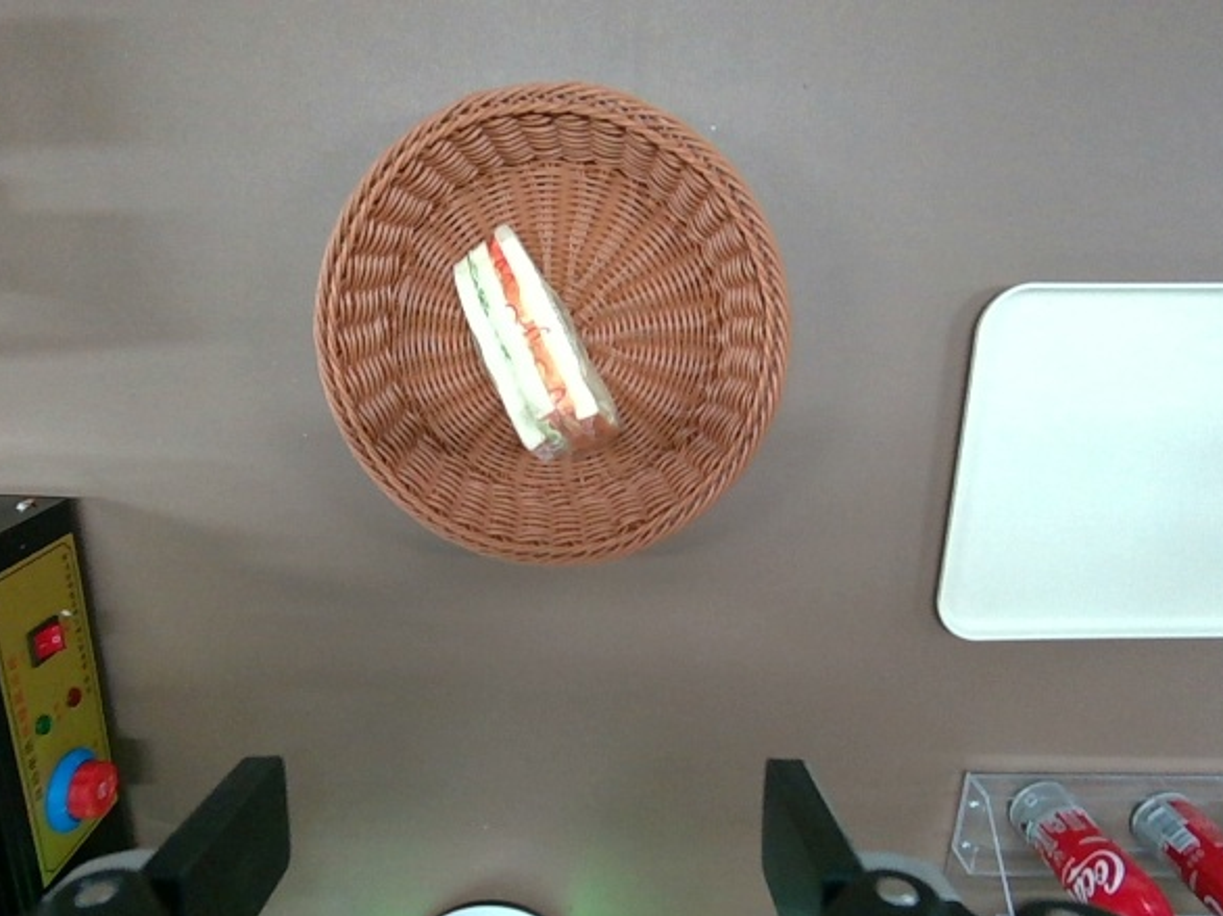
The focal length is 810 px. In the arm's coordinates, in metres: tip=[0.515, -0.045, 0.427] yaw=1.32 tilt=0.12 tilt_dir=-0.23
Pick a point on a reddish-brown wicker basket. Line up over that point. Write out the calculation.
Reddish-brown wicker basket: pixel (635, 218)
Spot straight below the gripper: (564, 449)
Gap right in the picture ~ 0.047 m
Gap up in the picture ~ 0.129 m
Picture right, in the arm's axes = (cos(yaw), sin(yaw)) = (cos(1.32), sin(1.32)) = (0.248, 0.969)
Picture up, in the arm's axes = (-sin(yaw), cos(yaw)) = (-0.969, 0.248)
Move = gap right * picture right + gap up * picture up = 0.047 * (0.248, 0.969) + 0.129 * (-0.969, 0.248) = (-0.113, 0.078) m
New position = tip + move = (0.515, -0.045) + (-0.113, 0.078) = (0.402, 0.033) m
Length of the move = sqrt((-0.113)**2 + 0.078**2) = 0.137 m
Lined up before moving (within 0.02 m)? 0.137 >= 0.02, so no
